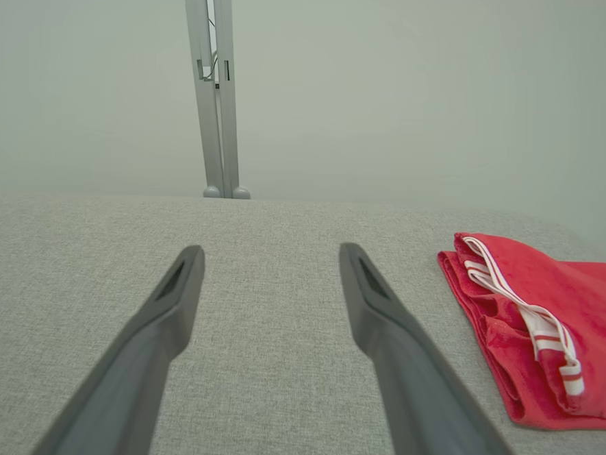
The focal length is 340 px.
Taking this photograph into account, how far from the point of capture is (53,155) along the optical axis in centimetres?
71.3

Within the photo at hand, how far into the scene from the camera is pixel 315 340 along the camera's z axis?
0.26 m

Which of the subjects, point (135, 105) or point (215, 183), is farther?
point (215, 183)

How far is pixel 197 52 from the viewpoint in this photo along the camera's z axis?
1.990ft

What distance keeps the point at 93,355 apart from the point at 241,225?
20.6cm

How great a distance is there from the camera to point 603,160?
71.5cm

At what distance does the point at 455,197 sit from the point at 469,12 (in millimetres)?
344

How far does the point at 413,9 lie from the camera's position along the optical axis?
57.6cm

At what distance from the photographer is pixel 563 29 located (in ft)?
1.94

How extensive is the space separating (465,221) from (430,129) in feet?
0.98

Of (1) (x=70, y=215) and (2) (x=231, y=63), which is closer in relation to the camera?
(1) (x=70, y=215)

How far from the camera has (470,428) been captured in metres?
0.06

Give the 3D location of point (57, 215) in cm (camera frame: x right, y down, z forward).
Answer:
(-30.6, -1.5, 38.5)

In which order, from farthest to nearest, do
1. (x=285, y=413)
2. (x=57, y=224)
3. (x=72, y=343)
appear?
(x=57, y=224) > (x=72, y=343) > (x=285, y=413)

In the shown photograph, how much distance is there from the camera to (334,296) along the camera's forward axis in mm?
302

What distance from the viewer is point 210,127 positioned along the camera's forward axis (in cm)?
68.4

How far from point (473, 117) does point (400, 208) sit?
336 mm

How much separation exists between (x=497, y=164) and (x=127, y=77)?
0.76 meters

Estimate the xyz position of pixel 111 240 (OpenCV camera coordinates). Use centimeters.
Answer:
(-20.8, 1.4, 34.4)

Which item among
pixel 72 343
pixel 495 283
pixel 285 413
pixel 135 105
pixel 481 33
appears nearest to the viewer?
pixel 285 413

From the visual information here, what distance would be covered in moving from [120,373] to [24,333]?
0.26 m

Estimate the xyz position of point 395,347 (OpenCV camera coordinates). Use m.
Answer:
(0.020, 0.026, 0.076)

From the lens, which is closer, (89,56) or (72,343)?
(72,343)
